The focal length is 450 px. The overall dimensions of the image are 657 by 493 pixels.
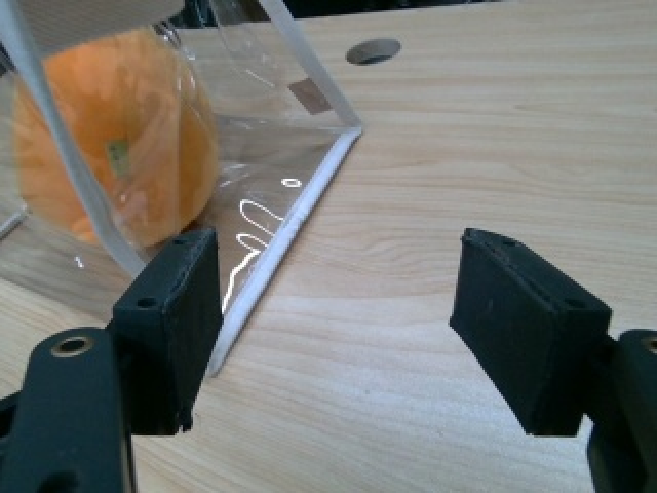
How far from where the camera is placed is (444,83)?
0.341m

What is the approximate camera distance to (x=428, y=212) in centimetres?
25.5

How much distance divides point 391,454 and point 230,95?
0.964 ft

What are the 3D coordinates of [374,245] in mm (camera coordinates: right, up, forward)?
(25, 1, 248)

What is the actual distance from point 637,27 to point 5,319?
1.575 feet

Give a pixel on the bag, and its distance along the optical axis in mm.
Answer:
[280, 144], 326 mm

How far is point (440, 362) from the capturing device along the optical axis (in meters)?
0.196

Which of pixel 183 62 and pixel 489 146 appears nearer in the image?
pixel 183 62

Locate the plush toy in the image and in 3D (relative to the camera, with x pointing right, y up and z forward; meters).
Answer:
[116,144], at (-0.102, 0.049, 0.207)

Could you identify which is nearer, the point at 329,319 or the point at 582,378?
the point at 582,378

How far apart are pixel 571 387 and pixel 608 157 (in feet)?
0.742

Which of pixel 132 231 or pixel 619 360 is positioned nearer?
pixel 619 360

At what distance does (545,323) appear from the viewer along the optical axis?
0.242 ft

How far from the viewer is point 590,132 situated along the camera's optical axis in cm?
27.2

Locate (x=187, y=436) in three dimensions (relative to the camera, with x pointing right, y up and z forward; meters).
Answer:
(-0.063, -0.085, 0.196)

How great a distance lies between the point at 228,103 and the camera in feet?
1.196

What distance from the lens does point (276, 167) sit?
0.309 metres

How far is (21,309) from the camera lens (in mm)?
274

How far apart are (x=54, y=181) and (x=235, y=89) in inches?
6.95
